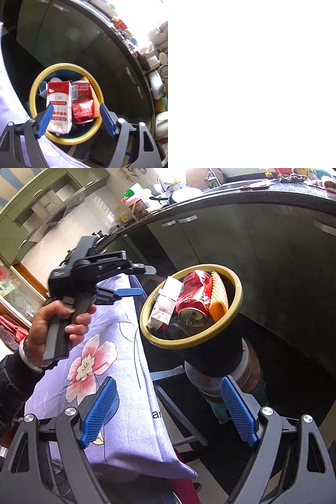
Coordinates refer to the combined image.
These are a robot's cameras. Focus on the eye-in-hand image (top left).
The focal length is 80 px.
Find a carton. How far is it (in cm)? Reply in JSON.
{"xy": [59, 98], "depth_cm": 17.0}
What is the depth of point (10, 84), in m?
0.110
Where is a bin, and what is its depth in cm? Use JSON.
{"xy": [32, 98], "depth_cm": 15.3}
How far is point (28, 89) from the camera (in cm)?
67.8
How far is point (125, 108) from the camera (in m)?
0.662
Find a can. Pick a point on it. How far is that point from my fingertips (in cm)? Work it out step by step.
Where the fingertips would meet: at (76, 105), depth ≈ 13.1 cm
Can: at (81, 102), depth ≈ 19.9 cm
Forward = object depth − fingertip depth = 19.9 − 13.1 = 6.8 cm
Right of the fingertips ≈ 1.4 cm
Down from the fingertips ≈ 1.0 cm
Total distance = √(forward² + right² + down²) = √(6.8² + 1.4² + 1.0²) = 7.0 cm
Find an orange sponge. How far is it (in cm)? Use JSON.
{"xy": [96, 102], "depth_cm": 22.8}
